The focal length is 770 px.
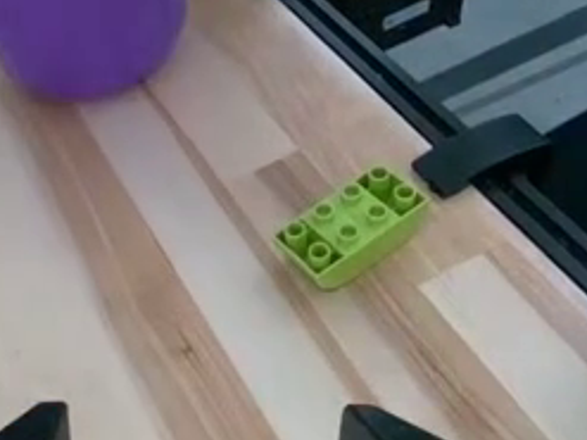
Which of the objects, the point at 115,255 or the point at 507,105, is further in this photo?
the point at 507,105

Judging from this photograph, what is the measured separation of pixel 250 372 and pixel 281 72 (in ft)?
0.631

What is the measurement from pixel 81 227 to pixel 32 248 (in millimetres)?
28

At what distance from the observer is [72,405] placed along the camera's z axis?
1.054 ft

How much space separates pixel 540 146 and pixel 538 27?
1.463m

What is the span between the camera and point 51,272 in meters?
0.370

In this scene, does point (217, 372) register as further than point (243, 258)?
No

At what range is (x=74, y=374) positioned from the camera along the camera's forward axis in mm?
331

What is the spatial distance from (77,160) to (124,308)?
0.107 meters

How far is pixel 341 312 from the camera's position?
0.346m

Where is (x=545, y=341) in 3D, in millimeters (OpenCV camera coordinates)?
(100, 50, 333)

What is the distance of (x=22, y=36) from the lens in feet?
1.303

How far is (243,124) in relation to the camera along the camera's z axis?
1.402 feet

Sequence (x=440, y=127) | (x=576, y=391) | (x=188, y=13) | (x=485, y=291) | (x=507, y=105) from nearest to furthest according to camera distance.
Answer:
(x=576, y=391)
(x=485, y=291)
(x=440, y=127)
(x=188, y=13)
(x=507, y=105)

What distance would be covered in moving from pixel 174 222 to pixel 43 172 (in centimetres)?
8.8

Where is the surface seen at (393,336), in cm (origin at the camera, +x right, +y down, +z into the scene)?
(4.1, 5.0, 33.7)

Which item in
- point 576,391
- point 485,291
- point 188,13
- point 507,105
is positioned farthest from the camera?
point 507,105

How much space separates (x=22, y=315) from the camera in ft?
1.162

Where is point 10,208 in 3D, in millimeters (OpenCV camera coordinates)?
(-152, -7, 400)

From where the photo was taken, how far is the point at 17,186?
41.0 cm

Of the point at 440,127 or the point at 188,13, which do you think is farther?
the point at 188,13

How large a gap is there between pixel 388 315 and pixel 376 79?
0.499 feet

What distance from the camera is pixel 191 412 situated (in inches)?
12.47
